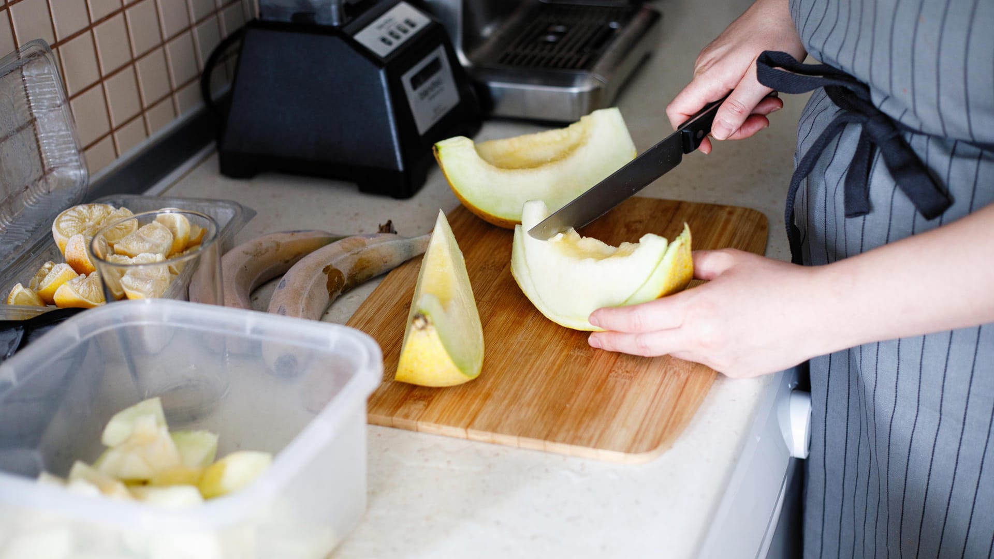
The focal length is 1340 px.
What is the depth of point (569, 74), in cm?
149.5
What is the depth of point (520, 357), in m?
1.098
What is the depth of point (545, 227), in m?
1.137
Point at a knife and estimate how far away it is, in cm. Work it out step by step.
Location: (629, 177)
Endpoints: (538, 239), (727, 98)
Size in the image = √((727 - 538)² + (239 - 98)²) = 236 px
True size ≈ 21.2 cm
Depth = focal length · true size / size in the image = 1340 · 21.2 / 236 = 120.4 cm
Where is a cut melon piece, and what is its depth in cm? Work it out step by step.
Location: (534, 165)
Endpoints: (450, 185), (633, 143)
Size in the image = √((633 - 450)² + (185 - 143)²) = 188 px
True size ≈ 17.7 cm
Depth = focal length · true size / size in the image = 1340 · 17.7 / 188 = 126.2 cm
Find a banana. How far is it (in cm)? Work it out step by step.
Location: (341, 270)
Endpoints: (269, 305), (428, 235)
Size in the image = √((428 - 269)² + (305 - 235)²) = 174 px
True size ≈ 15.3 cm
Depth = focal length · true size / size in the image = 1340 · 15.3 / 174 = 117.8 cm
